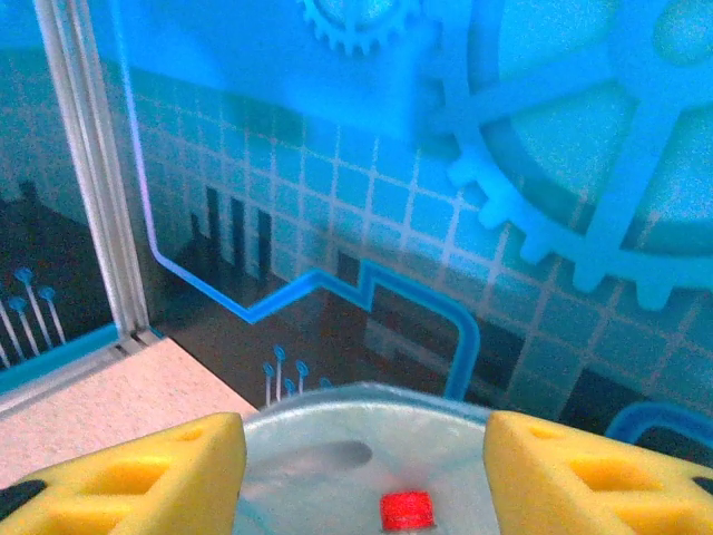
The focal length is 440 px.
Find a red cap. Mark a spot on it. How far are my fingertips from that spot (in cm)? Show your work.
Where the fingertips would meet: pixel (364, 434), depth ≈ 9.3 cm
Red cap: pixel (407, 509), depth ≈ 24.4 cm
Ahead = object depth - fingertip depth = 24.4 - 9.3 = 15.1 cm
Right of the fingertips ≈ 2.6 cm
Down from the fingertips ≈ 9.9 cm
Straight-line distance = sqrt(ahead^2 + right^2 + down^2) = sqrt(15.1^2 + 2.6^2 + 9.9^2) = 18.2 cm
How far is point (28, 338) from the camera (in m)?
0.626
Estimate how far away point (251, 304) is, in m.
0.515
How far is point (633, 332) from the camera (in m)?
0.262
